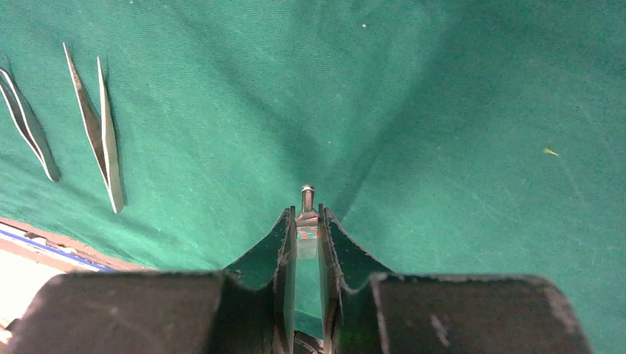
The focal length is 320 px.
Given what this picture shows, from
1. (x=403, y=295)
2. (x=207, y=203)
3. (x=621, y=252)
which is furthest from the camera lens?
(x=207, y=203)

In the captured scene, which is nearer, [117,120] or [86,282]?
[86,282]

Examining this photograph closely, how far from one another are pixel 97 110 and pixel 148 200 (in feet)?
0.251

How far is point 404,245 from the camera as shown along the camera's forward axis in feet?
0.636

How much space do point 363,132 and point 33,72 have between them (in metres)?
0.184

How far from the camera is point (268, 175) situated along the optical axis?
182 mm

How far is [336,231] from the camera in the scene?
4.28 inches

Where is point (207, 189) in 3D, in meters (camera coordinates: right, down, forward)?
(-0.067, 0.007, 0.206)

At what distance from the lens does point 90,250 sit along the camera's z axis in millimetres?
328

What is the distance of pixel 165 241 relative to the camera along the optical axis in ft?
0.880

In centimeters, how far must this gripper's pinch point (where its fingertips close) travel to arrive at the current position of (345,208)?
4.1

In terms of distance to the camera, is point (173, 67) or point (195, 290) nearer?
point (195, 290)

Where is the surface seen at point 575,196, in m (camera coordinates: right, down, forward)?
(0.117, 0.008, 0.141)

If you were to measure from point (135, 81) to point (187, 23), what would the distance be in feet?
0.161

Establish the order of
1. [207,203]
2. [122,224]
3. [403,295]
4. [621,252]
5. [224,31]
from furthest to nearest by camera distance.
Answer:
[122,224] > [207,203] > [621,252] > [224,31] > [403,295]

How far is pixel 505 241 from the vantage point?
170 mm

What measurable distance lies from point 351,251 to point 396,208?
9.0 centimetres

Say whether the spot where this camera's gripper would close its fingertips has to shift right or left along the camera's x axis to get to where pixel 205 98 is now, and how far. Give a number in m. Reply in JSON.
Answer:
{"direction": "left", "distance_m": 0.050}

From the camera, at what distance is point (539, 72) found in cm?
11.1

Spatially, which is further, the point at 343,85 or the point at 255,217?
the point at 255,217

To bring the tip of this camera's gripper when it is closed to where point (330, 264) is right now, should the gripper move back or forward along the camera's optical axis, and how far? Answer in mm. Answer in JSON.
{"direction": "back", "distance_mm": 68}

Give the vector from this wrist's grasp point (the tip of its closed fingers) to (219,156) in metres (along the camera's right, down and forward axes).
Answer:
(-0.051, -0.029, 0.032)

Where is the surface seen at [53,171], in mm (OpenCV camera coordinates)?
(-192, -5, 235)

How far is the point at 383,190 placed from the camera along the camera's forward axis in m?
0.168

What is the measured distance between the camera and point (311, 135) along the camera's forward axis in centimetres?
15.5

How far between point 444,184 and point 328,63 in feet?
0.263

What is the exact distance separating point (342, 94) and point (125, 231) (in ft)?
0.763
